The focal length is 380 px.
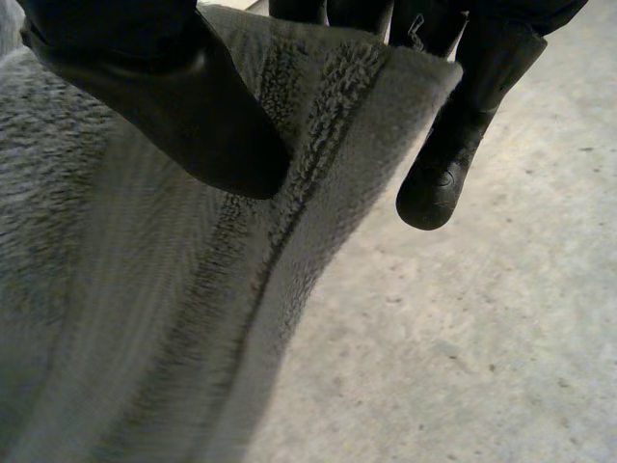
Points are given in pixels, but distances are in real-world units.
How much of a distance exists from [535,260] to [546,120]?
0.334 meters

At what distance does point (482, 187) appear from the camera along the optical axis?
750mm

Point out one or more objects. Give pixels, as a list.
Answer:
- towel (318, 145)

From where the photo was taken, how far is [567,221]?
0.711 meters

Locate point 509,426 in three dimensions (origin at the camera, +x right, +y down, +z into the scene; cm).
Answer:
(31.5, 30.6, 58.0)

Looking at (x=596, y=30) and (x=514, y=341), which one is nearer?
(x=514, y=341)

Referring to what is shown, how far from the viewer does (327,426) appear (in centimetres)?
59.8

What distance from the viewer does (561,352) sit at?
61.7 centimetres

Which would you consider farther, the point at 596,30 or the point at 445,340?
the point at 596,30

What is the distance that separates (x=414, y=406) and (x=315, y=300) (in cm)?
23.3

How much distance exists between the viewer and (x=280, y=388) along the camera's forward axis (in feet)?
2.052

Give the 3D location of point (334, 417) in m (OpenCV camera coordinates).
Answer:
(0.046, 0.301, 0.603)

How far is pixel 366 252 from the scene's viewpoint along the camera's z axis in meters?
0.709

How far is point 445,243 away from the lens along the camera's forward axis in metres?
0.707

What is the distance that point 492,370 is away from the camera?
61.4 cm

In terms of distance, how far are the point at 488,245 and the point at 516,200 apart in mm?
118

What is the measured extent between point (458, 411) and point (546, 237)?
35.6cm
